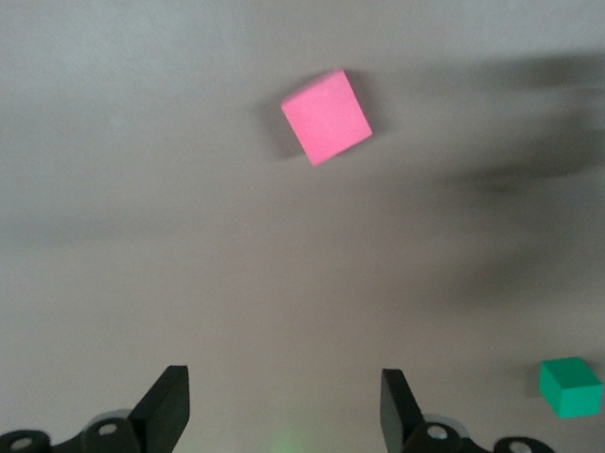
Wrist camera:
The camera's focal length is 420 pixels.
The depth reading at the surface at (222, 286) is 0.486 m.
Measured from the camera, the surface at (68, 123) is 0.416 m away.
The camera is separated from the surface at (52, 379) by 0.540 m.
